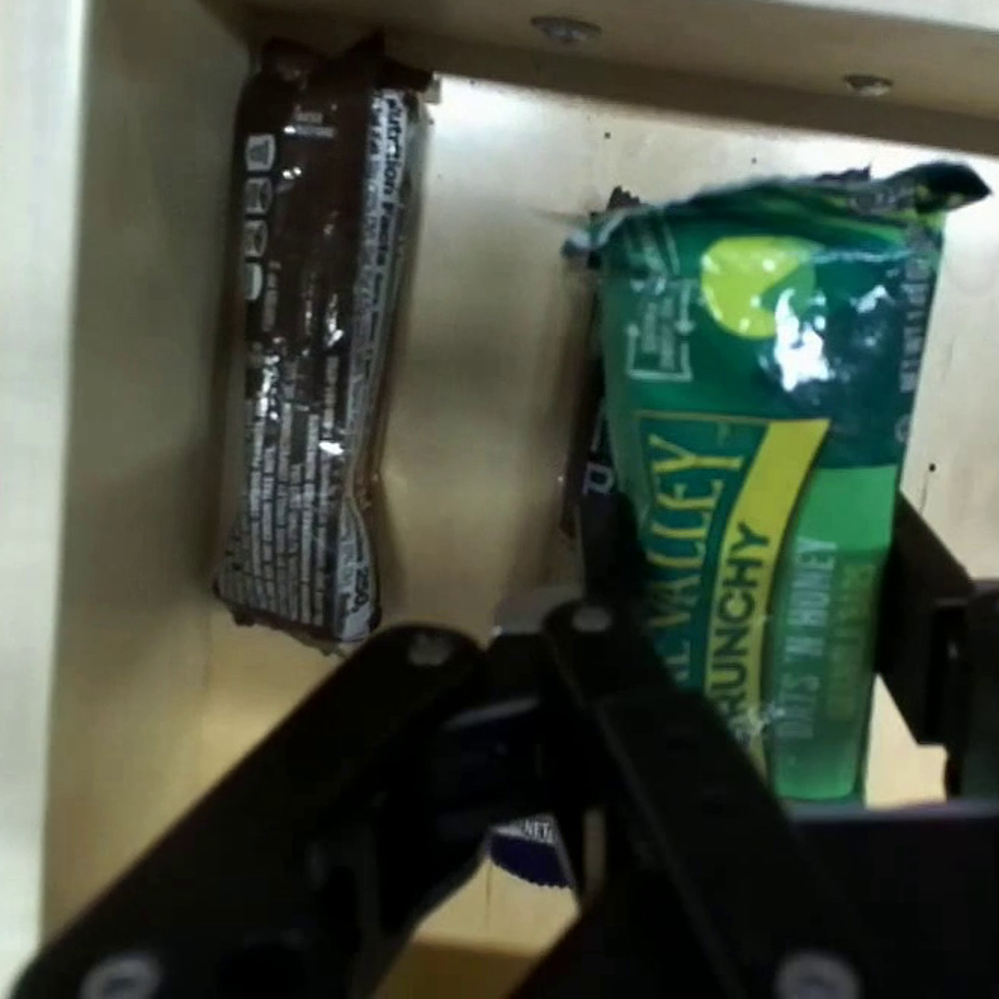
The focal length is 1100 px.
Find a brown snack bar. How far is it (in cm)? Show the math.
Position in the image: (308, 353)
Edges: (279, 629), (342, 51)
Size in the image = √((342 - 279)² + (629 - 51)²) = 581 px
Actual size ≈ 12.2 cm
Distance = focal length × actual size / size in the image = 1100 × 12.2 / 581 = 23.1 cm
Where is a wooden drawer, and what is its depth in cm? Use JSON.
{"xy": [23, 517], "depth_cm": 17.0}
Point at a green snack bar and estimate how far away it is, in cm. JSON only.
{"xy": [760, 368], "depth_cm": 13.7}
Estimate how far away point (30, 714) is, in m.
0.177
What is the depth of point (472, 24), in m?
0.214
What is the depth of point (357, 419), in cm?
23.3
